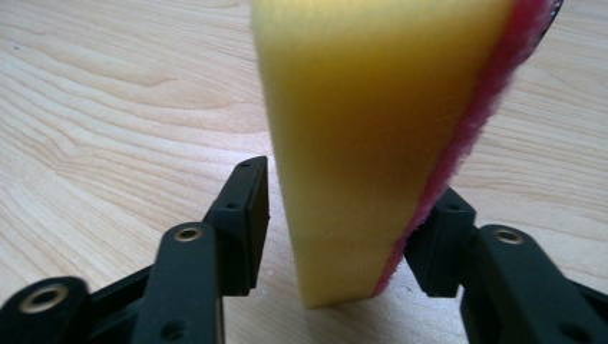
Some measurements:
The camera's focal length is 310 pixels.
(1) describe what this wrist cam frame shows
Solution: A yellow sponge with a pinkish-red layer on one side sits between two black gripper fingers, above a light wood-grain surface.
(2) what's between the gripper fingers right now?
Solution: a yellow sponge with a pinkish-red layer
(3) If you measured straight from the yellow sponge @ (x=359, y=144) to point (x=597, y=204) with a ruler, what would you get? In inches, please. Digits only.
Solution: 5.9
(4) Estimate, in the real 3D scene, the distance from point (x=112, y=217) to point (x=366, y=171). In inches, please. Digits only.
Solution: 5.6
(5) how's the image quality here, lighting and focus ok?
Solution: Lighting is adequate and the view is clear enough, though the image is a bit soft and grainy.
